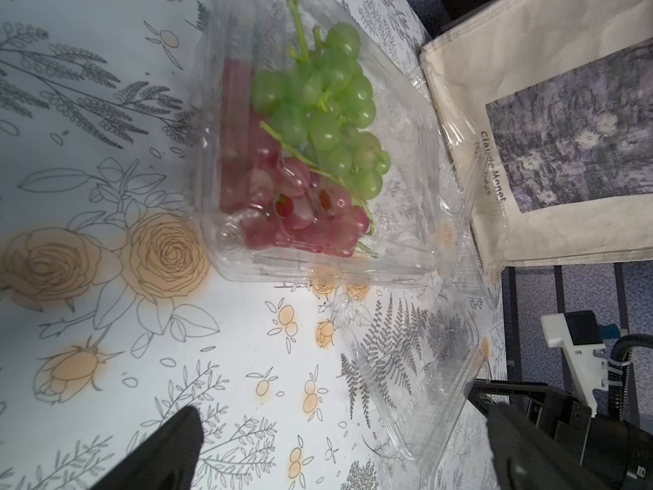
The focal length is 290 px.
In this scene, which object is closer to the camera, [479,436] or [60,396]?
[479,436]

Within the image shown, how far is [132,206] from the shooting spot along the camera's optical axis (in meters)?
0.139

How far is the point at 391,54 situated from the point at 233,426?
357 millimetres

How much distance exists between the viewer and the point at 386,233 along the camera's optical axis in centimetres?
29.1

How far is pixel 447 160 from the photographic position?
422 mm

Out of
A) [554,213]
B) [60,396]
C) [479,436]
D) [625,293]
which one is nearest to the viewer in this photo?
[479,436]

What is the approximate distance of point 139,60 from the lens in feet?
0.479

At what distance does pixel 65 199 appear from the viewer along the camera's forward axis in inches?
4.82

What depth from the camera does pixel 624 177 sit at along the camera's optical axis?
1.077 ft

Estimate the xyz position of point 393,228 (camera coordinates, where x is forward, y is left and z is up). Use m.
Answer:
(0.303, -0.071, 0.016)

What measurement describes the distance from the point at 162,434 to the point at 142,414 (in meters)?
0.070

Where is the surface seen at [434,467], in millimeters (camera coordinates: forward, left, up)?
(322, -122, -233)

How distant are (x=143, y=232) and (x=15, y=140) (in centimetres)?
5.0

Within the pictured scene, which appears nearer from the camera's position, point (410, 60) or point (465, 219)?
point (410, 60)

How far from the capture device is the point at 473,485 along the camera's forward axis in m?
0.397

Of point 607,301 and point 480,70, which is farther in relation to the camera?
point 607,301

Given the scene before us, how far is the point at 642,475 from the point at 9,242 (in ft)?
1.350

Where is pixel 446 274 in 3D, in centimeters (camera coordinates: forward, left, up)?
(38.9, -16.2, -3.7)

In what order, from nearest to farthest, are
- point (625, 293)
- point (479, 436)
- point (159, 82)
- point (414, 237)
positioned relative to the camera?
point (479, 436), point (159, 82), point (414, 237), point (625, 293)

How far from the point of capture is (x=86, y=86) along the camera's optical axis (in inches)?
5.15

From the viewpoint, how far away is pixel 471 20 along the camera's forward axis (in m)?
0.346

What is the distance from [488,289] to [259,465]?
490 millimetres

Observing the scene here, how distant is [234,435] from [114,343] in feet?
0.257
